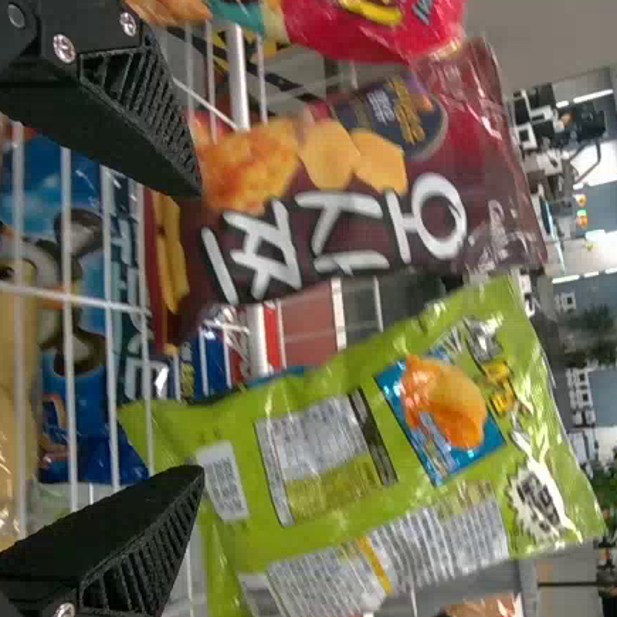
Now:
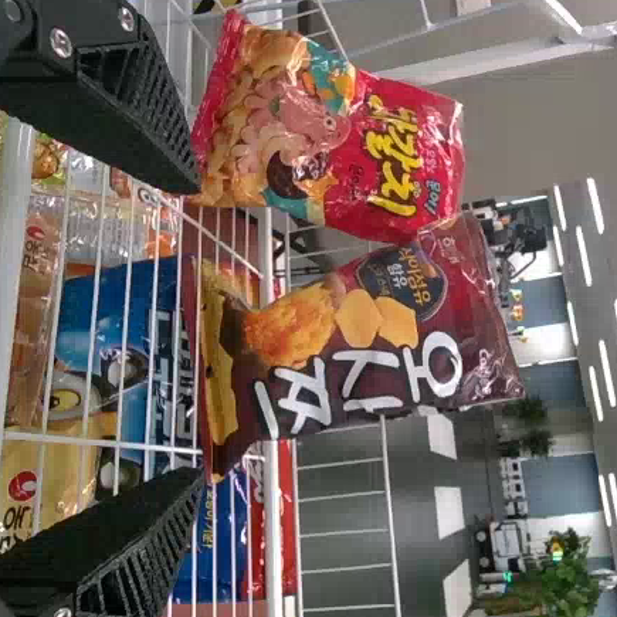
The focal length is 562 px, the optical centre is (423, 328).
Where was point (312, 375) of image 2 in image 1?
[273, 223]
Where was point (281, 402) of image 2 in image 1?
[235, 255]
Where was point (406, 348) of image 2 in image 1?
[390, 193]
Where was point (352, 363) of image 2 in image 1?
[322, 210]
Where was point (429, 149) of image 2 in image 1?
out of view
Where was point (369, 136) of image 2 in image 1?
out of view
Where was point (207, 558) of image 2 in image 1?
hidden
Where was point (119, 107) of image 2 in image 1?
on the gripper
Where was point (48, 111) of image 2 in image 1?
on the gripper
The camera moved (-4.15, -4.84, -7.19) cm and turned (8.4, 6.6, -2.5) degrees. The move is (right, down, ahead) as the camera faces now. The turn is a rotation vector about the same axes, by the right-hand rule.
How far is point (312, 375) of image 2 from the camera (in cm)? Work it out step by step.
Same point in image 1: (273, 223)
Lens distortion: small
Without the rotation = (273, 223) rotated by (-8.4, -6.6, 2.5) degrees = (208, 296)
Disparity in x = 208 − 312 = -104 px
Pixels from centre = 208 − 423 = -215 px
Depth = (focal length × move right − pixels from centre × move ahead) / disparity = (562 × (-4.15) − (-215) × (-7.19)) / (-104) = (-2332.3 − 1545.85) / (-104) = -3878.15 / (-104) = 37.3 cm
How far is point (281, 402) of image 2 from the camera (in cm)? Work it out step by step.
Same point in image 1: (235, 255)
Lens distortion: small
Without the rotation = (235, 255) rotated by (-8.4, -6.6, 2.5) degrees = (164, 327)
Disparity in x = 164 − 281 = -117 px
Pixels from centre = 164 − 423 = -259 px
Depth = (focal length × move right − pixels from centre × move ahead) / disparity = (562 × (-4.15) − (-259) × (-7.19)) / (-117) = (-2332.3 − 1862.21) / (-117) = -4194.51 / (-117) = 35.9 cm
